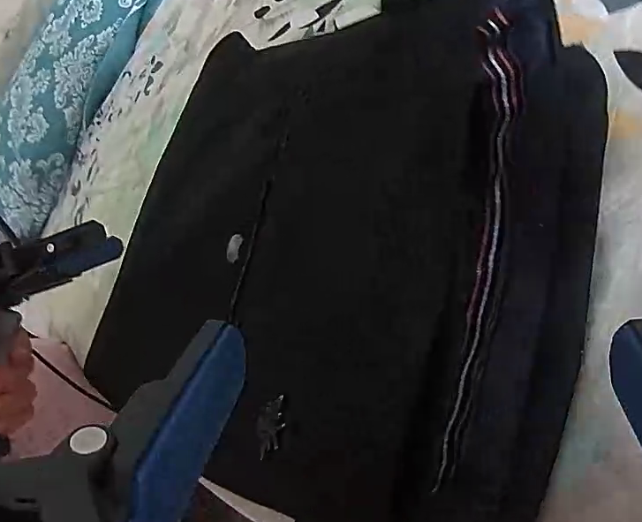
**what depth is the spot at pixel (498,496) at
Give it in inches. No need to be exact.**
approximately 5 in

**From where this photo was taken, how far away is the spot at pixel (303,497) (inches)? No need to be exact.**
approximately 7 in

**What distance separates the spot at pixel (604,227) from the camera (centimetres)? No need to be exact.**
approximately 16 cm

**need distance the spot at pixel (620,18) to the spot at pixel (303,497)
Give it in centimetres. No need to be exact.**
approximately 22 cm

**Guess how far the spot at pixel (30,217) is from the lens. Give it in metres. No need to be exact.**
approximately 0.85 m

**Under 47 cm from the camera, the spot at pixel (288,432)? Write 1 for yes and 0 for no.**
1

